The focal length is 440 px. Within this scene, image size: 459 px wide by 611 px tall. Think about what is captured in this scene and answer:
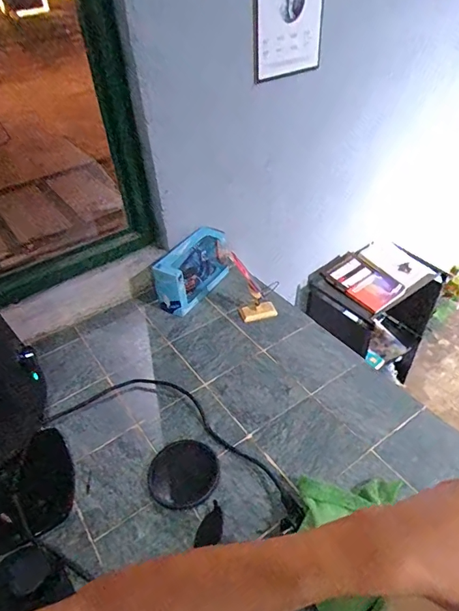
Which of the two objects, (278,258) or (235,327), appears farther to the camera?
(278,258)

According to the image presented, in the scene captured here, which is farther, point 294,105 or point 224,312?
point 294,105

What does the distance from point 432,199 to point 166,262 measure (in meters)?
1.619

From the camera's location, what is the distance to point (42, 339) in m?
1.007

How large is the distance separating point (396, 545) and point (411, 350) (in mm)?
1655

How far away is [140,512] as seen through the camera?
69.9 centimetres

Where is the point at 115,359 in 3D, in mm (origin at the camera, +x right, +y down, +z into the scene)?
(-253, 120, 972)

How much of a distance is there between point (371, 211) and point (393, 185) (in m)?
0.146

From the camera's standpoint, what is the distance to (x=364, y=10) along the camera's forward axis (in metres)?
1.218

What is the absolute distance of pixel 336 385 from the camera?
87.7 cm

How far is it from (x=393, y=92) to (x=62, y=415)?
5.031 feet

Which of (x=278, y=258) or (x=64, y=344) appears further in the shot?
(x=278, y=258)

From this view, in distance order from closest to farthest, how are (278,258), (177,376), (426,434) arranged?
(426,434)
(177,376)
(278,258)

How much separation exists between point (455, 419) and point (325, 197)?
1.107 metres

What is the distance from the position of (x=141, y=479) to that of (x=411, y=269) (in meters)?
1.202

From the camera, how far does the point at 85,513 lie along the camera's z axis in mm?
706

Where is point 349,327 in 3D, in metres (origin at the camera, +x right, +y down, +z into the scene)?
(0.390, 0.073, 1.425)

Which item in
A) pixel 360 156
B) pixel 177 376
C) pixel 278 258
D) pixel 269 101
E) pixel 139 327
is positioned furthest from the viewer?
pixel 278 258

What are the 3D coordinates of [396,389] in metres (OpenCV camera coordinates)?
(0.327, 0.166, 0.857)

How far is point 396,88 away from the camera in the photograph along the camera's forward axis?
5.169ft

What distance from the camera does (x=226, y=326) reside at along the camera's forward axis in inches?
39.86

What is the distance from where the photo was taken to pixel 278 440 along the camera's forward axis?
0.787 metres

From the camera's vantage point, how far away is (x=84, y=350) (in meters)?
1.009
